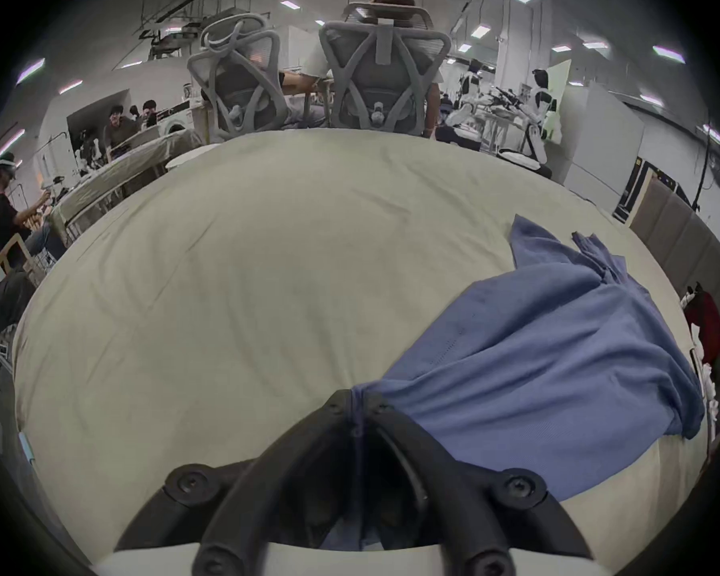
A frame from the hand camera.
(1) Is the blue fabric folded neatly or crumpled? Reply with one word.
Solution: Crumpled
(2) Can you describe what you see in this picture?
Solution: A black gripper is at the edge of a blue piece of fabric lying on a pale, cloth-covered surface, with office chairs, people and equipment in a large room behind it.
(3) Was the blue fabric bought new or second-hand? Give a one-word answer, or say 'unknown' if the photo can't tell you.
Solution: Unknown
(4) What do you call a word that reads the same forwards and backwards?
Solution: A palindrome
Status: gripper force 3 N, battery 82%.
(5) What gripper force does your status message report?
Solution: The reported gripper force is 3 N.
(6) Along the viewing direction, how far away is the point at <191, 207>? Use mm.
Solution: 286 mm
